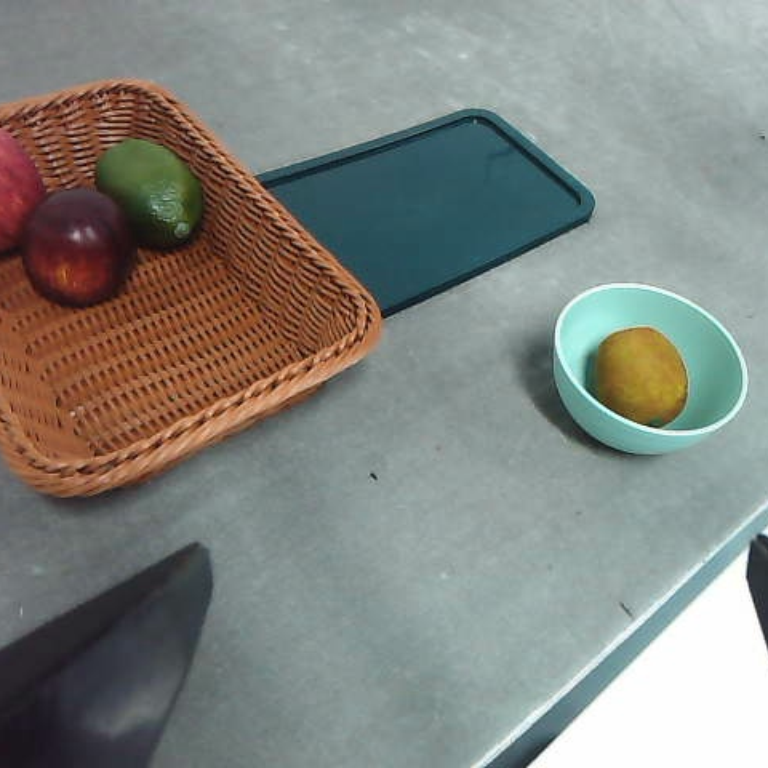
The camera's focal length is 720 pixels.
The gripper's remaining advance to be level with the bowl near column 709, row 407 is 320 millimetres.
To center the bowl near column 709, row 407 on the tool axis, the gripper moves 142 millimetres right and 103 millimetres down.
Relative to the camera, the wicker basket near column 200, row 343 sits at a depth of 447 millimetres.
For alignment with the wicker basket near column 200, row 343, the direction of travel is left.
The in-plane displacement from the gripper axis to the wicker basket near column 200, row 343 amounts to 174 millimetres left and 62 millimetres down.
